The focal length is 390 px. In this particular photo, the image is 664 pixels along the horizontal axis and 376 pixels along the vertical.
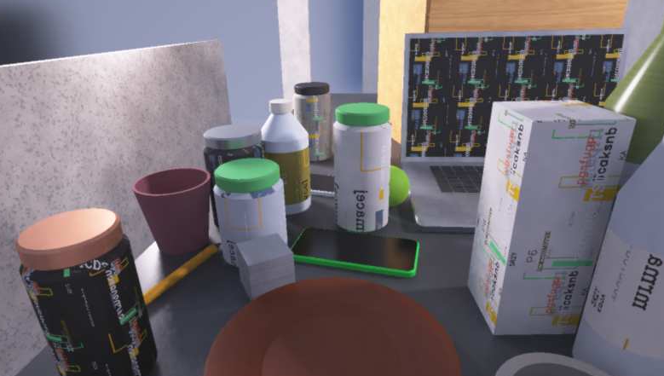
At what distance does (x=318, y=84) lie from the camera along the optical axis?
2.323 ft

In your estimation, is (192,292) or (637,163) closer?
(637,163)

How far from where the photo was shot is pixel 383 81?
0.910 m

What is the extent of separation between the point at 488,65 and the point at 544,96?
4.28 inches

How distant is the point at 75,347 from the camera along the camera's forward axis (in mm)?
253

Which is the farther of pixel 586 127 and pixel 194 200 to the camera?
pixel 194 200

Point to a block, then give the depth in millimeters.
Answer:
(265,264), 365 millimeters

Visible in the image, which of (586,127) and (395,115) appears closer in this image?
(586,127)

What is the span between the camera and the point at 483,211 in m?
0.349

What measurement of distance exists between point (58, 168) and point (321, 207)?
1.736 ft

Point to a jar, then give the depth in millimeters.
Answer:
(314, 118), 704 millimeters

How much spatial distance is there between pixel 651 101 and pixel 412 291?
0.245 metres

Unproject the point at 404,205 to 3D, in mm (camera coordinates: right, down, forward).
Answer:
(105, 25, 570)

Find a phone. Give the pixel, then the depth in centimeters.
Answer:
(357,251), 44.2 centimeters

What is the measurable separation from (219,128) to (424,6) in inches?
16.70

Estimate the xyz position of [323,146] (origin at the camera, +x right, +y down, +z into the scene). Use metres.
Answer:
(-0.016, -0.078, 0.731)

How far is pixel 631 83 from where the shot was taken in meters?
0.284

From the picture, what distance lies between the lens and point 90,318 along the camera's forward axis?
24.9 centimetres

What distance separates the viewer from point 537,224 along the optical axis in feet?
0.960

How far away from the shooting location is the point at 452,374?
0.926 feet
